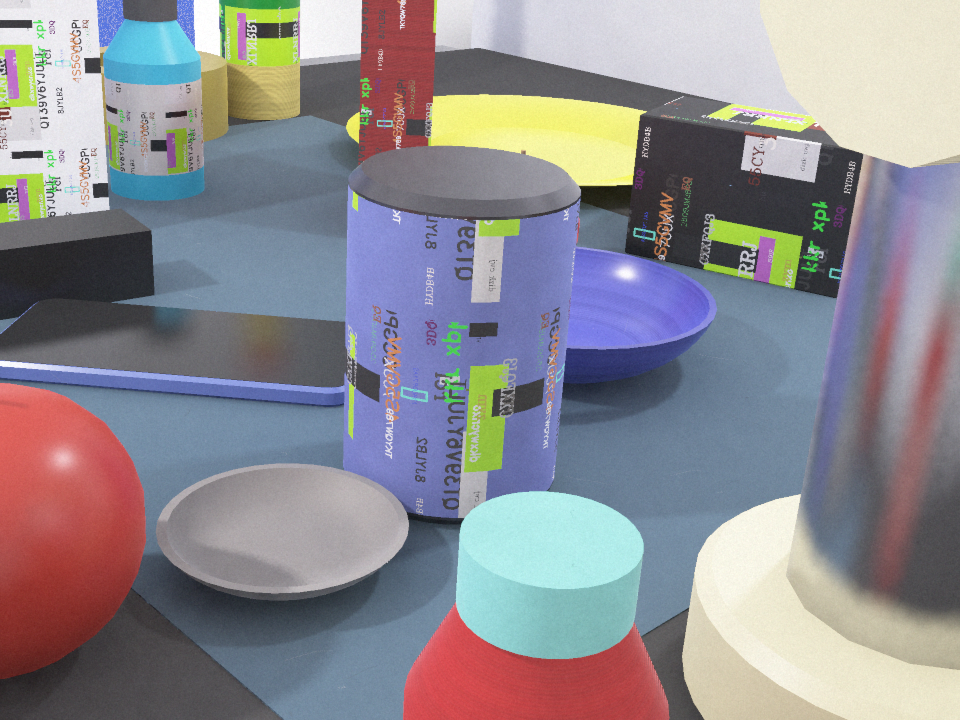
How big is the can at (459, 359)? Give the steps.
True size ~ 12.6 cm
Opposite edges: (455, 524), (465, 146)
Size in the image = sqrt((465 - 455)**2 + (524 - 146)**2) = 378 px
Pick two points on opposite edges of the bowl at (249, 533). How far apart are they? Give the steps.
True size ~ 7.4 cm
Opposite edges: (157, 538), (408, 526)
Size in the image = sqrt((408 - 157)**2 + (538 - 526)**2) = 251 px
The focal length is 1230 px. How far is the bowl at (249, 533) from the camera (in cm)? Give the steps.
Depth = focal length * true size / size in the image = 1230 * 7.4 / 251 = 36.3 cm
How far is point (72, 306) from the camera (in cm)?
53.8
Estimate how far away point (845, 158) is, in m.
0.607
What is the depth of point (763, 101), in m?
1.078
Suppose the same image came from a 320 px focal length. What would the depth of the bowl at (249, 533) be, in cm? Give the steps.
Depth = focal length * true size / size in the image = 320 * 7.4 / 251 = 9.4 cm
